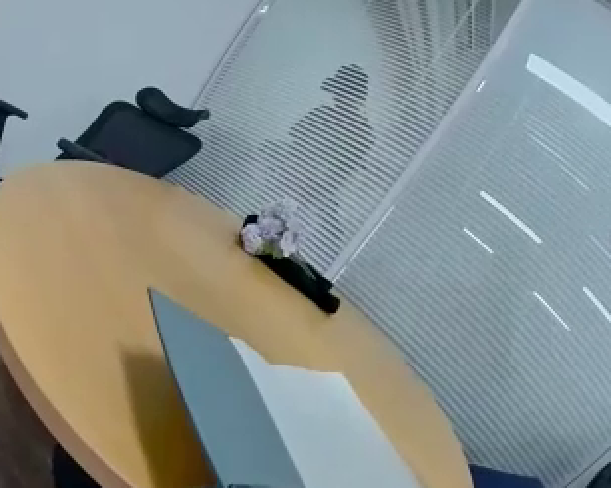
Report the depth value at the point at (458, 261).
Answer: 980 millimetres
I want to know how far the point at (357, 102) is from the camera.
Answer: 1199 millimetres
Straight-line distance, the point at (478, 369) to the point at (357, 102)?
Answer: 1019 millimetres
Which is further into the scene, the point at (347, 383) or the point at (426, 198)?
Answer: The point at (426, 198)
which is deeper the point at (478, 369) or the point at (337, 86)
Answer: The point at (337, 86)
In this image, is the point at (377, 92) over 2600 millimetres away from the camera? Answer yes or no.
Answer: No
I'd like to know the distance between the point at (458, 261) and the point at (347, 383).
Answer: 766 millimetres
